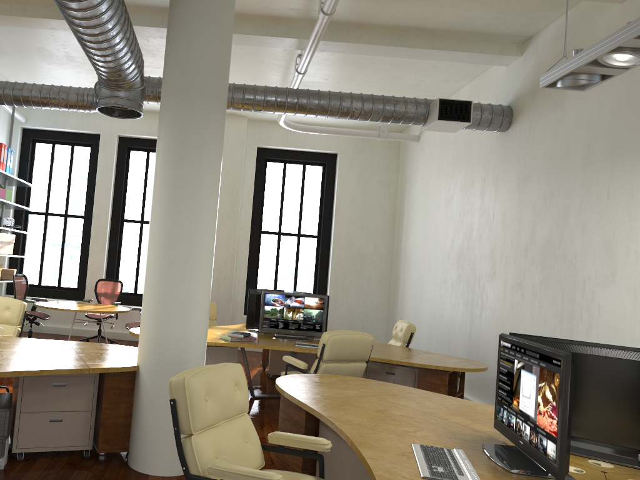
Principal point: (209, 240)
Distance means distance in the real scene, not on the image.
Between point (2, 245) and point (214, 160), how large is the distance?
20.4ft

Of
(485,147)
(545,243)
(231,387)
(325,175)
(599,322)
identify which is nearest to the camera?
(231,387)

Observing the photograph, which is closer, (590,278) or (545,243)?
(590,278)

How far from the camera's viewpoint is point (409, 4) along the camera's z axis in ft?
19.1

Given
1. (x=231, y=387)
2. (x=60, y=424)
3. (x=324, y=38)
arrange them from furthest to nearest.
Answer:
(x=324, y=38)
(x=60, y=424)
(x=231, y=387)

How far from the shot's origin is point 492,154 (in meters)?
7.01

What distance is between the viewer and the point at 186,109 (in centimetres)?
409

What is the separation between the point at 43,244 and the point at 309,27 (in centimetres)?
683

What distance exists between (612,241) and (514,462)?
327cm

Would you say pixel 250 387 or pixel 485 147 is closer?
pixel 250 387

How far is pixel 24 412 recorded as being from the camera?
3999mm

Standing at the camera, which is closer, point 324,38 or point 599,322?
point 599,322

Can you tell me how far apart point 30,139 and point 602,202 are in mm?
9444

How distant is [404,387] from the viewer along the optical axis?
4.14 meters

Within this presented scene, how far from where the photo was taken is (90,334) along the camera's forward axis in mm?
10553

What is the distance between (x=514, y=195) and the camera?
21.0ft

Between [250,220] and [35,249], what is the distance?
26.5ft

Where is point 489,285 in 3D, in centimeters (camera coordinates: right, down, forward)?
(345, 57, 683)

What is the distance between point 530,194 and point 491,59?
1.77m

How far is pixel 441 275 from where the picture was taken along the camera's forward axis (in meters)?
8.27

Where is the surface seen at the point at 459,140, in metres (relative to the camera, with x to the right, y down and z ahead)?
(3.63, -1.45, 8.04)

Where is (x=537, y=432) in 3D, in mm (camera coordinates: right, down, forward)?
(1419, 832, 2398)

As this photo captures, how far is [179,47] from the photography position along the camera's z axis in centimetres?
415
